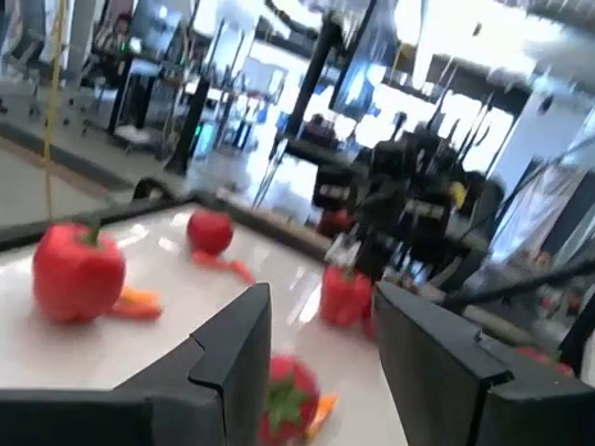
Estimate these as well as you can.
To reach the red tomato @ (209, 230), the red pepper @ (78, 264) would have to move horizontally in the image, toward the right.
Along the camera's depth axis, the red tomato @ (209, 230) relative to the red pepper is farther.
